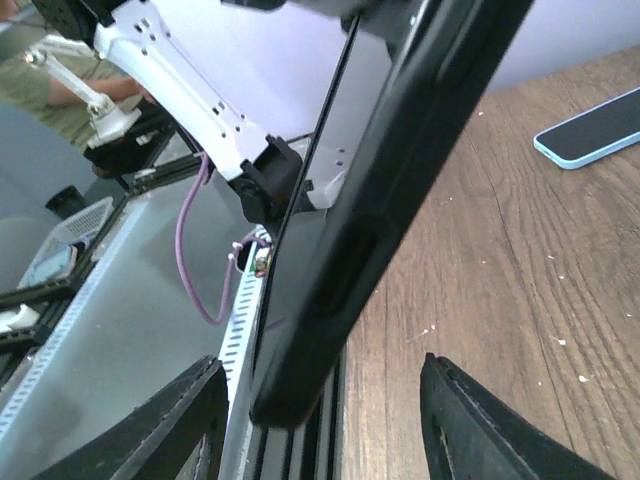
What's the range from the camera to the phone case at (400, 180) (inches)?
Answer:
2.1 inches.
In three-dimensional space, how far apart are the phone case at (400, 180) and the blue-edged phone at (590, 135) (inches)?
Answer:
20.6 inches.
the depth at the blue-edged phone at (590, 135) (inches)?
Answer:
18.0 inches.
